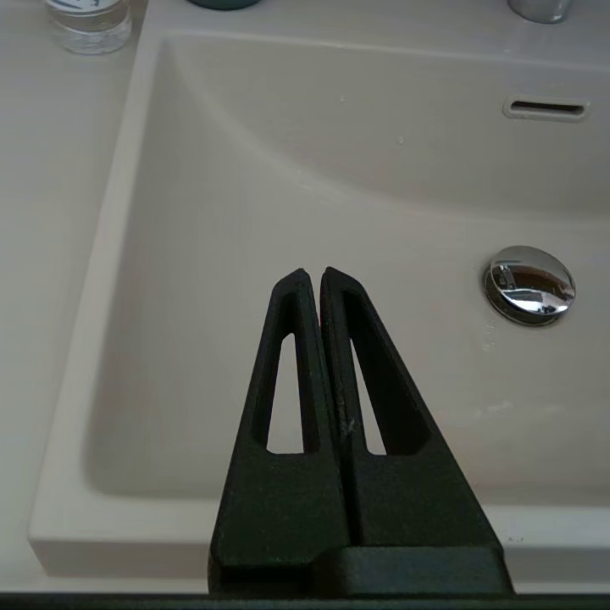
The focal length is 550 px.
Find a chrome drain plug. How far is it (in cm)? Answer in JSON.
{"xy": [529, 285], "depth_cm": 42.9}
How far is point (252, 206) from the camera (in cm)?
43.6
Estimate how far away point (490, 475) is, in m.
0.353
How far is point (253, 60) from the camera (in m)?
0.407
